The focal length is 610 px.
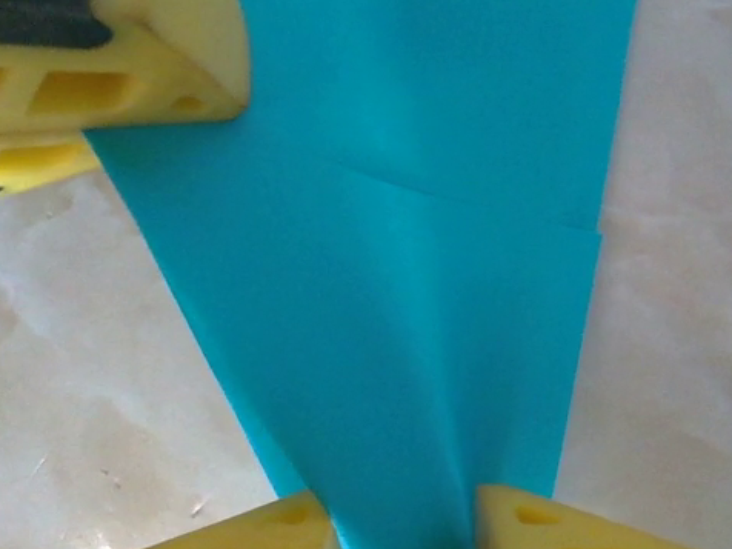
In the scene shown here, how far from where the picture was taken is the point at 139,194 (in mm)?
112

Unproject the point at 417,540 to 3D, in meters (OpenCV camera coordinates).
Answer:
(0.009, 0.044, 0.099)

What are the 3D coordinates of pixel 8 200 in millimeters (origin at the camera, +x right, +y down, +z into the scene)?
(-74, -15, 131)

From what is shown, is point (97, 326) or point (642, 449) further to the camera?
point (97, 326)

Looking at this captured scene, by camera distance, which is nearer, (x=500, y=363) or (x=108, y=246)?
(x=500, y=363)

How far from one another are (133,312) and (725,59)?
125mm

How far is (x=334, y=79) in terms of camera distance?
11.6cm

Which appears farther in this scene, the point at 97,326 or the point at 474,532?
the point at 97,326

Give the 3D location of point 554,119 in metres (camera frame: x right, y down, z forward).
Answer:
(0.035, -0.029, 0.110)

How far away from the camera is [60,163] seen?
9.0 cm

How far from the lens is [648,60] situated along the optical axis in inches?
4.44

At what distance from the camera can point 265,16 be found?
11.8cm

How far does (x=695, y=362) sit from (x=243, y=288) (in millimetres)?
82

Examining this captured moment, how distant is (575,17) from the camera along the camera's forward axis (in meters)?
0.112

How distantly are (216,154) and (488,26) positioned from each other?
0.056m

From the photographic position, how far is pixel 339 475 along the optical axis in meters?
0.103

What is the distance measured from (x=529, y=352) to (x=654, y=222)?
34 millimetres

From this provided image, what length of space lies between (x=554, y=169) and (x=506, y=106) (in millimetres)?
15

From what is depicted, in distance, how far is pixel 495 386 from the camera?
0.104 meters

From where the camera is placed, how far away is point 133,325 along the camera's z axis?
0.402 feet

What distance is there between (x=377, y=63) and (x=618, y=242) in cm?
5.6
